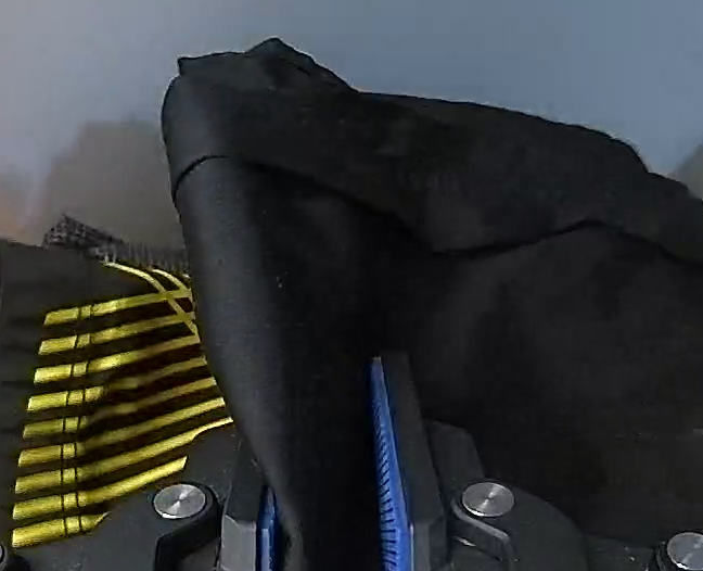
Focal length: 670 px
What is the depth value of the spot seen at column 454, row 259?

6.3 inches.

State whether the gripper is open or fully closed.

The gripper is at least partly open, with a visible gap between its jaws.

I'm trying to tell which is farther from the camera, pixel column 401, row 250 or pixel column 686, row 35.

Pixel column 686, row 35.

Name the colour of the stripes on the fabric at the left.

Yellow

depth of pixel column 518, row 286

6.2 inches.

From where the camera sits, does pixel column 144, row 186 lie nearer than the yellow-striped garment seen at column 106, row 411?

No.

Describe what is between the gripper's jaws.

A fold of black fabric is between the gripper's jaws.

